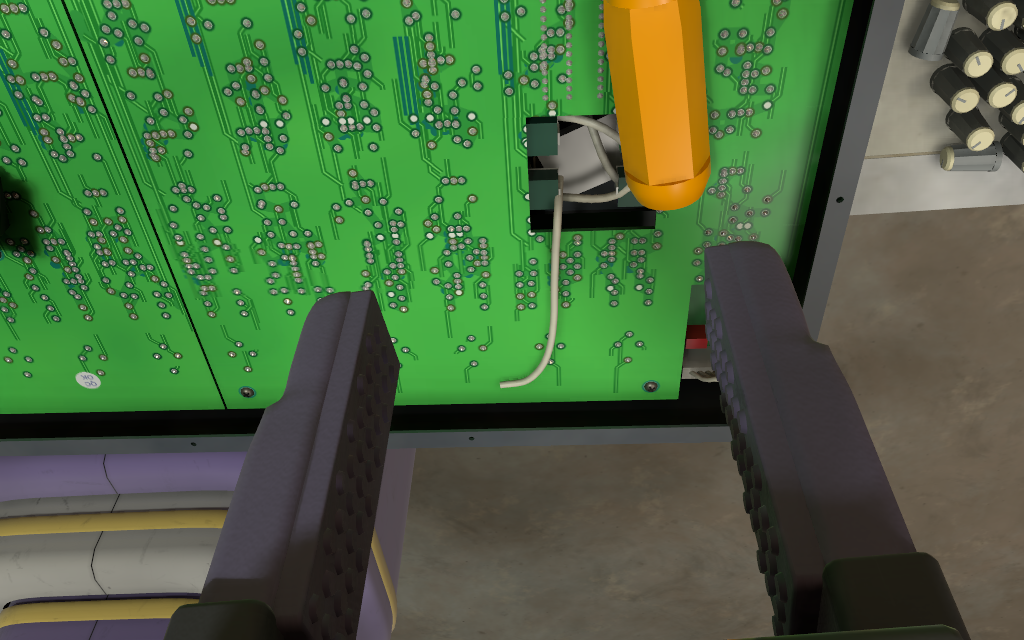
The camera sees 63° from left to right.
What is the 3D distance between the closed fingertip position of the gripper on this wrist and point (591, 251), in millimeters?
155

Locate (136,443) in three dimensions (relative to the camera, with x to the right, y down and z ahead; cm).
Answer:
(-14.8, 4.9, 33.1)

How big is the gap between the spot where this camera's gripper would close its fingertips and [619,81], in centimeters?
11.6

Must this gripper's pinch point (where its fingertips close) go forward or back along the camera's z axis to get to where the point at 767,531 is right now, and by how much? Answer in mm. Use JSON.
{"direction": "back", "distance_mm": 42}

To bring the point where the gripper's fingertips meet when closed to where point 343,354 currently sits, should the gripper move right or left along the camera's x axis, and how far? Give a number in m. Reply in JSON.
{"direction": "left", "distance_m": 0.028}

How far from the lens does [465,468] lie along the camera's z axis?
1288mm

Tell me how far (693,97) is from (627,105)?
18 mm

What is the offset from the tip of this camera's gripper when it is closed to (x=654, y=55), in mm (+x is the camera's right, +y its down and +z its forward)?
(31, -65, 83)

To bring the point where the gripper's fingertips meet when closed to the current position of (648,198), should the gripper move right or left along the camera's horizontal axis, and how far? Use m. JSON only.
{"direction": "right", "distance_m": 0.035}

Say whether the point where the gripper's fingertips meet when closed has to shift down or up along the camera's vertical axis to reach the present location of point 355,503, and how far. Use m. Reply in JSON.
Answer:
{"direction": "down", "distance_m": 0.025}

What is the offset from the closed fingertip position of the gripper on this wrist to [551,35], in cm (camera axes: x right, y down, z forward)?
(0.6, -7.7, 10.2)

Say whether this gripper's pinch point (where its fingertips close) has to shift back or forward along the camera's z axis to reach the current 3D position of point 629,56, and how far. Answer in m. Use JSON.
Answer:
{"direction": "forward", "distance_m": 0.085}

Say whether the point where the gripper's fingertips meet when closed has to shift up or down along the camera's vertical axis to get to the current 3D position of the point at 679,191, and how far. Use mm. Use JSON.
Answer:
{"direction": "up", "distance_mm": 35}

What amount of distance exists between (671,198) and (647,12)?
5.4 cm

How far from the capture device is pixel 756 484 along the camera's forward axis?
0.093m

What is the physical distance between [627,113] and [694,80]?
0.020 m

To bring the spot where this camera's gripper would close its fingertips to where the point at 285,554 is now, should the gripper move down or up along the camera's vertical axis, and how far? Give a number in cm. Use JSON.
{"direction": "down", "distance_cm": 2.8}

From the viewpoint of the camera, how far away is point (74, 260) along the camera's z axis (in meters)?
0.288

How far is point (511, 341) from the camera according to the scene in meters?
0.310

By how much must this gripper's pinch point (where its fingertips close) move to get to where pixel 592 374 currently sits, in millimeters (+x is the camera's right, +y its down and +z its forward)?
(26, 23, 190)
